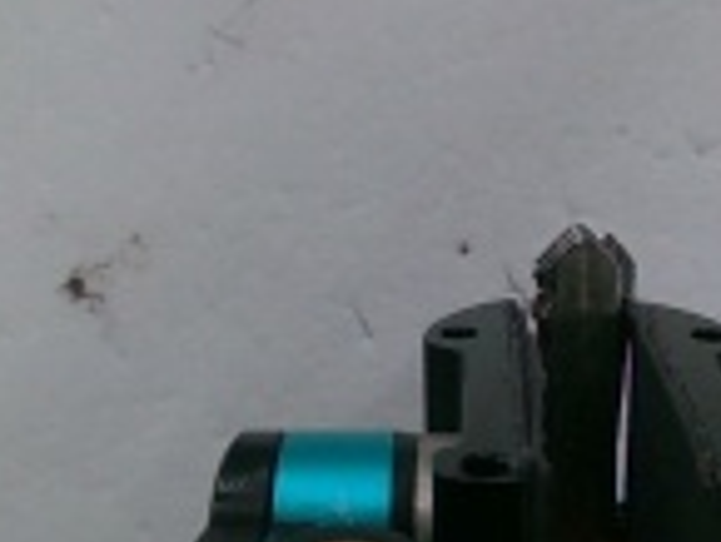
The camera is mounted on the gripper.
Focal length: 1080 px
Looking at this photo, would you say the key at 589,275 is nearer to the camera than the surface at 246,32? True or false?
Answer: True.
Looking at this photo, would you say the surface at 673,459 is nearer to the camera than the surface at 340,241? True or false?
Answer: True.
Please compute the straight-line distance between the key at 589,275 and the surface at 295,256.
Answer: 50 millimetres.
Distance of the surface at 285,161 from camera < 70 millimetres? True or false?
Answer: False.
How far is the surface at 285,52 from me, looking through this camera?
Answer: 162 millimetres.
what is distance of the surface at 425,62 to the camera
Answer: 159 millimetres.
